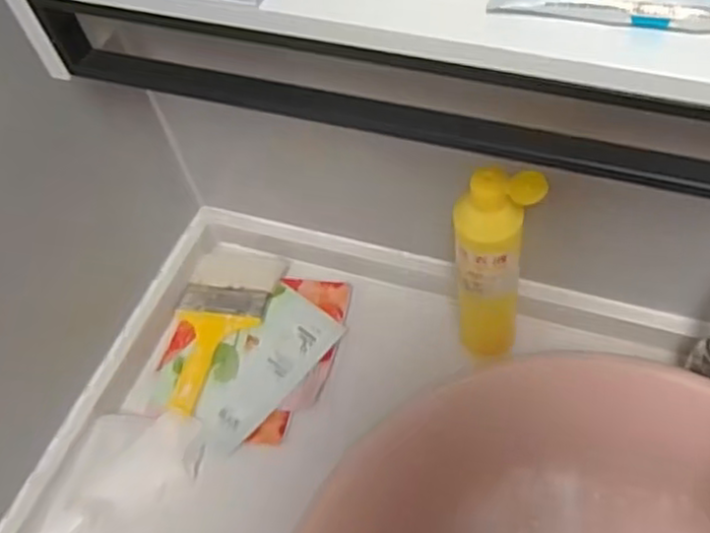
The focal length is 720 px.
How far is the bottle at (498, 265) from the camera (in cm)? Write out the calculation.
Endpoints: (521, 170), (478, 361)
Real span ≈ 16.2 cm
Span in pixels = sqrt((521 - 478)^2 + (361 - 170)^2) = 196 px
Depth = focal length * real span / span in pixels = 720 * 16.2 / 196 = 59.5 cm
